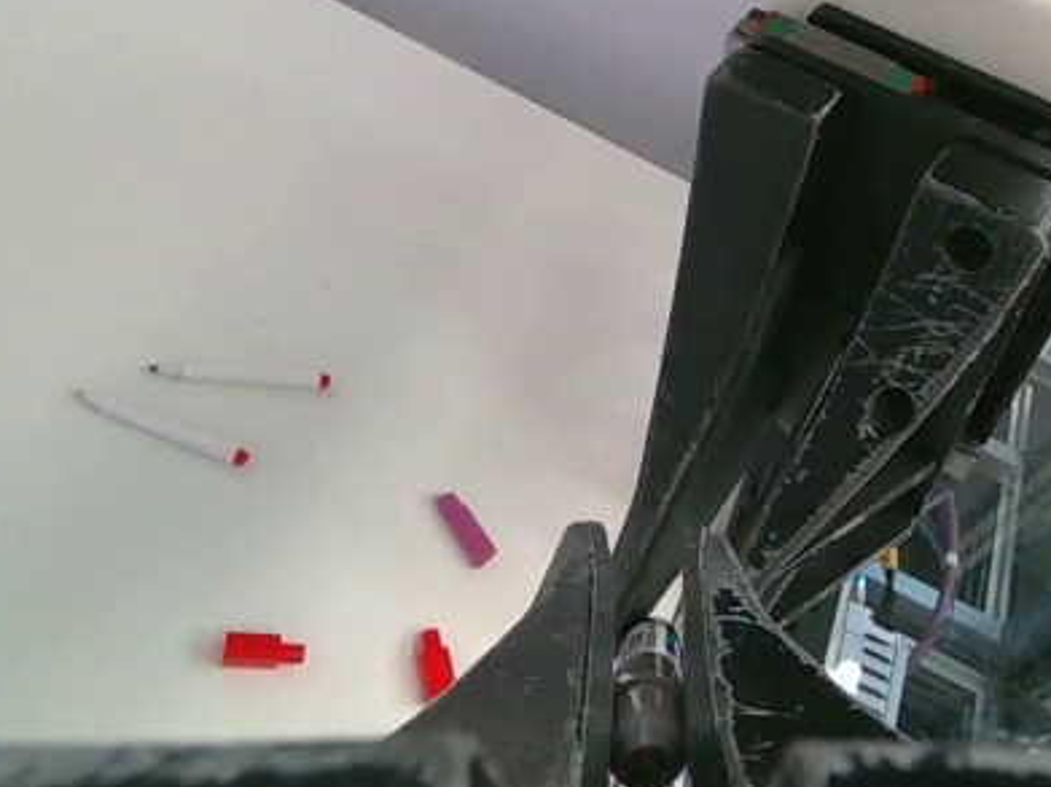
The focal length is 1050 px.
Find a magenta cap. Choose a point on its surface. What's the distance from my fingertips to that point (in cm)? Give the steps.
Where the fingertips would meet: pixel (645, 551), depth ≈ 14.9 cm
Magenta cap: pixel (463, 530), depth ≈ 52.6 cm
Forward = object depth - fingertip depth = 52.6 - 14.9 = 37.7 cm
Right of the fingertips ≈ -9.7 cm
Down from the fingertips ≈ 3.6 cm
Straight-line distance = sqrt(forward^2 + right^2 + down^2) = sqrt(37.7^2 + (-9.7)^2 + 3.6^2) = 39.1 cm
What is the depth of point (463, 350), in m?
0.60
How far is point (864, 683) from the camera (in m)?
0.56
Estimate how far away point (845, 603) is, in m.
0.59
